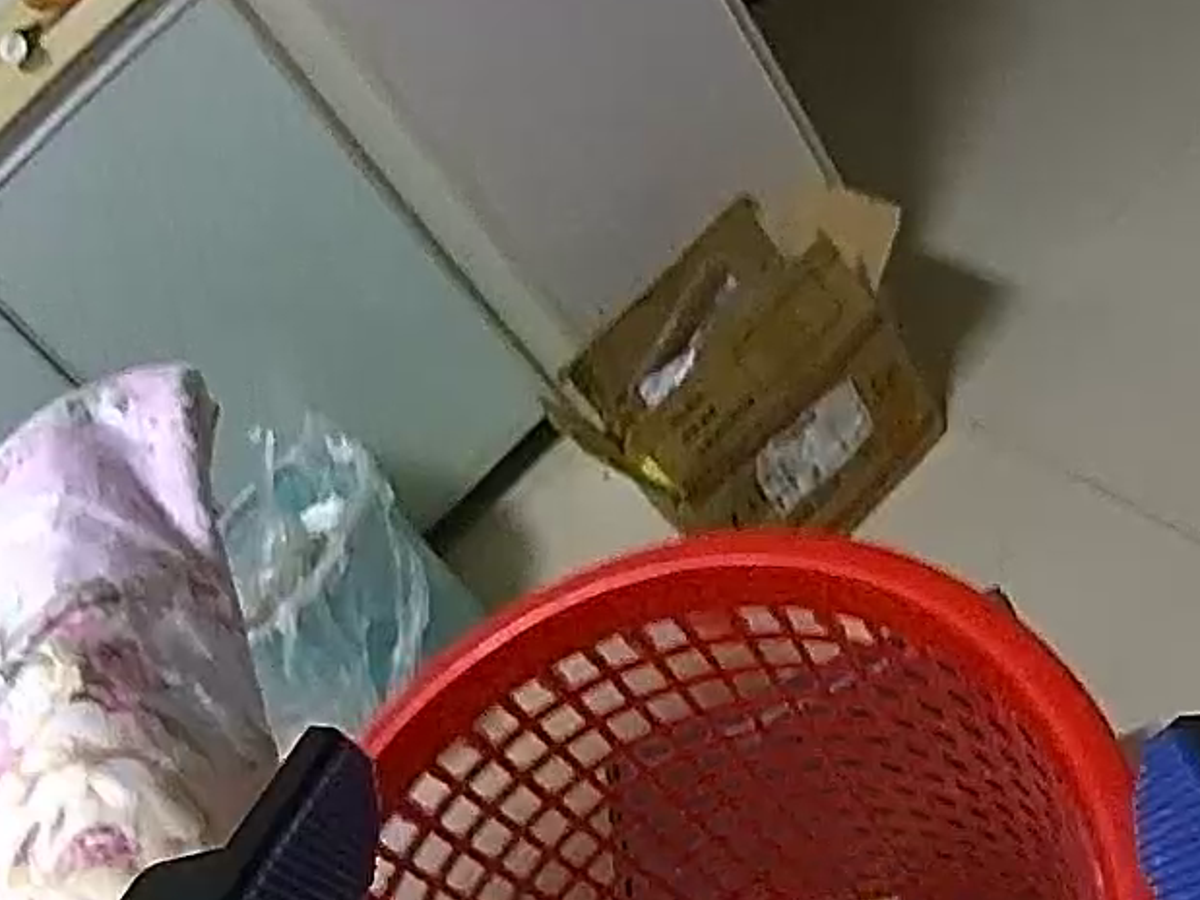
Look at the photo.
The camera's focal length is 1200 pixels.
Operator: Can you confirm whether the cardboard box at (762, 386) is wider than 20 centimeters?
Robot: Yes.
Operator: If someone slid the cardboard box at (762, 386) over to the red basket at (741, 728), would it travel up or down in the frame?
Robot: Down.
Operator: To reach the red basket at (741, 728), which is stationary, would the cardboard box at (762, 386) move closer to the camera or farther from the camera?
Robot: Closer.
